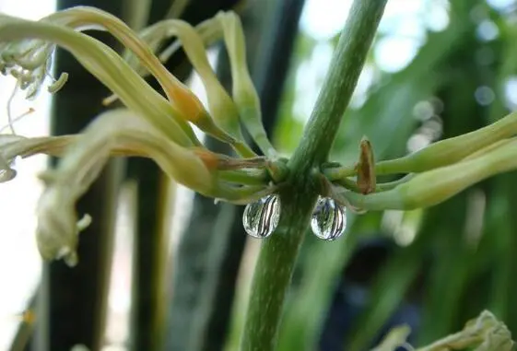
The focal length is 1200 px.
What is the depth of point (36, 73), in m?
0.135
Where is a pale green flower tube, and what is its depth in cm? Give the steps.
Pixel: (91, 166)
Endpoints: (38, 216), (167, 138)
Size in pixels = sqrt((167 - 38)^2 + (216 - 138)^2) = 151 px
Real size ≈ 1.3 cm
Depth = focal length * real size / size in pixels = 1200 * 1.3 / 151 = 10.3 cm
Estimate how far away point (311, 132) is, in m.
0.125
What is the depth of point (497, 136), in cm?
12.4
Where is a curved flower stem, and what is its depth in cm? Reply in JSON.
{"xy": [244, 177], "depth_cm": 12.1}
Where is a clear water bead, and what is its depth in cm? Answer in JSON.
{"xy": [328, 219], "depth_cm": 12.8}
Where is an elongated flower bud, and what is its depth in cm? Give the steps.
Pixel: (244, 82)
Endpoints: (222, 12), (264, 154)
Size in pixels = sqrt((264 - 222)^2 + (154 - 12)^2) = 148 px
Real size ≈ 1.8 cm
Depth = focal length * real size / size in pixels = 1200 * 1.8 / 148 = 14.6 cm
